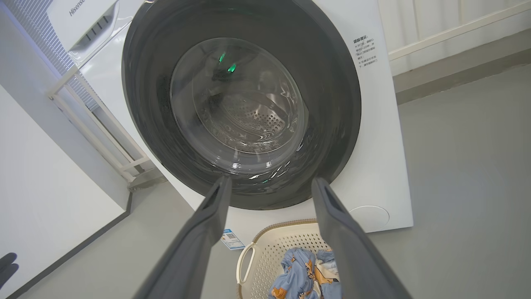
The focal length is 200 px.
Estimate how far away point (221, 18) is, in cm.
30.7
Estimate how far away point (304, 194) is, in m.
0.443
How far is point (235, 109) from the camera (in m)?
0.461
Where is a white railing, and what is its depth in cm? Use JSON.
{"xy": [120, 166], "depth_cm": 163.0}
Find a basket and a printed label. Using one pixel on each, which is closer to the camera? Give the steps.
Basket: at (284, 236), depth: about 56.3 cm
Printed label: at (366, 53), depth: about 31.6 cm
Comparison: 31.6 < 56.3
Answer: printed label
